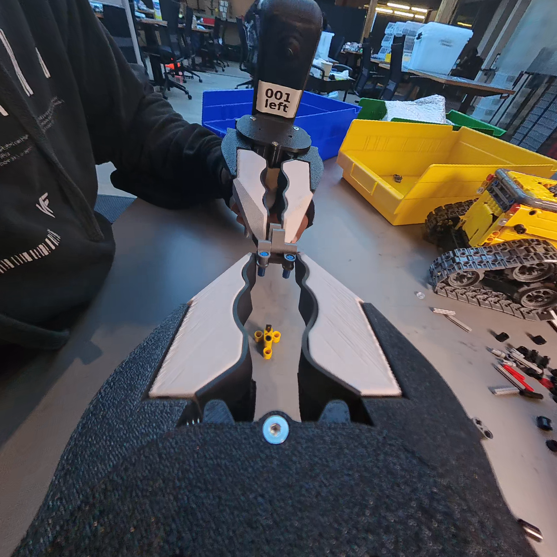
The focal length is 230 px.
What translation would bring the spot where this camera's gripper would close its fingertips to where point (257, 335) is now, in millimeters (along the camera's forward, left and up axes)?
(61, 19, -66)

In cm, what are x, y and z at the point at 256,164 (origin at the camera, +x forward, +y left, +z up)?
(19.6, 1.9, 9.6)

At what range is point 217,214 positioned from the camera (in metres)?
0.35

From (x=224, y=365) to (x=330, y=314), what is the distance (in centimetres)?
4.2

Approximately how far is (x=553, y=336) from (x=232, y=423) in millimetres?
373

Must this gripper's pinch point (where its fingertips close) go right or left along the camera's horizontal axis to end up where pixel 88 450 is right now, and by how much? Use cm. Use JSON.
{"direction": "left", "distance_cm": 4.2}

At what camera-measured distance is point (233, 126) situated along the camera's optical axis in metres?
0.53

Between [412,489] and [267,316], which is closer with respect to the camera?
[412,489]

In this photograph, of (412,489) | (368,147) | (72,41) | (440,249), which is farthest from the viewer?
(368,147)

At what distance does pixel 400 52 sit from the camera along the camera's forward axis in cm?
254.6

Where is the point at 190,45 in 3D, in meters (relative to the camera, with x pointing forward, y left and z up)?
(3.957, 1.496, 3.947)

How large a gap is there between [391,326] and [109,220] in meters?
0.36

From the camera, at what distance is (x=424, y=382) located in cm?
6.5

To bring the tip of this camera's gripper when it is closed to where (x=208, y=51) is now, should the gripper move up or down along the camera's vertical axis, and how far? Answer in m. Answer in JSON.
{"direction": "up", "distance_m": 4.667}

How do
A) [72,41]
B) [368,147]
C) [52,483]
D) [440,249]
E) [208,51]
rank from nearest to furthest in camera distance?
[52,483], [72,41], [440,249], [368,147], [208,51]

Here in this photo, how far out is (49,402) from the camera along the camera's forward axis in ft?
0.54

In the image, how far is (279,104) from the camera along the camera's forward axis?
0.22 metres

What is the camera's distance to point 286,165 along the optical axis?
203 millimetres

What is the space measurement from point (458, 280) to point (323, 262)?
0.523 ft

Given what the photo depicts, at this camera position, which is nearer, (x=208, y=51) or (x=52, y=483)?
(x=52, y=483)

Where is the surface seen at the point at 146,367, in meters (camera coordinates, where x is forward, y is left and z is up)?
(0.069, 0.039, -0.026)

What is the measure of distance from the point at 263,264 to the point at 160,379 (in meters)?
0.09

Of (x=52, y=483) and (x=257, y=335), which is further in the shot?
(x=257, y=335)

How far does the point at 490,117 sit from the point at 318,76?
470.4 cm

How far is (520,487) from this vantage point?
0.524 ft

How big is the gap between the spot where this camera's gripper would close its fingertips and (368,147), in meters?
0.45

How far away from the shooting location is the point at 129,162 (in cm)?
33.4
